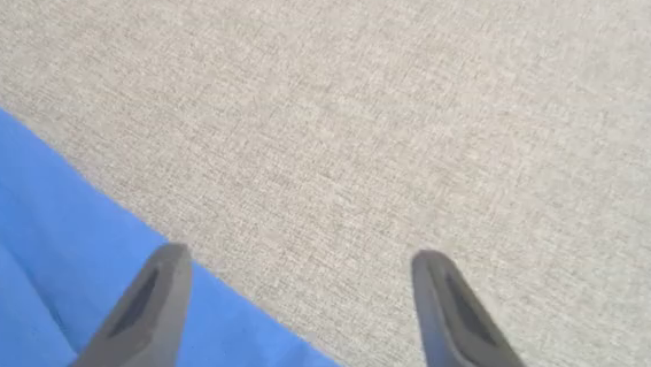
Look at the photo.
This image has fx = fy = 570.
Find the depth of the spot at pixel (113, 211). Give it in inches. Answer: Roughly 8.4 inches
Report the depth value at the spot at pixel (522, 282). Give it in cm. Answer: Roughly 22.4 centimetres
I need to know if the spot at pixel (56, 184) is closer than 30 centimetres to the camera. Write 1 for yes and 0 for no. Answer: 1
